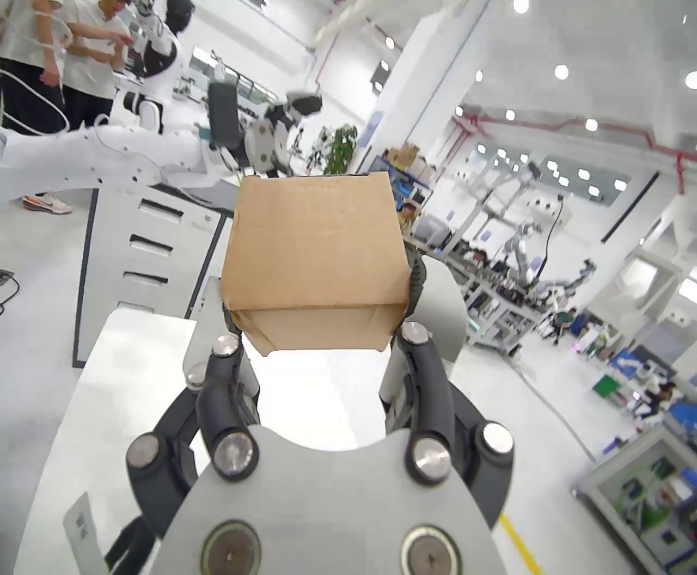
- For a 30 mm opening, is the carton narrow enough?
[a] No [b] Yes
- [a] No
